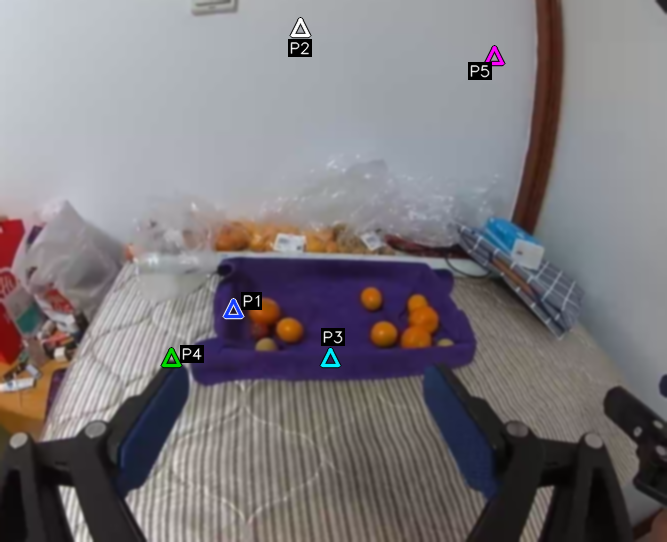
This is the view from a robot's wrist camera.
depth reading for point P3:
0.337 metres.
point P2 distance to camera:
0.456 metres.
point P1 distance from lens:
0.399 metres.
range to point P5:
0.534 metres.
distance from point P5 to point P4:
0.890 metres.
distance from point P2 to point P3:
0.578 metres.
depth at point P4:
0.343 metres.
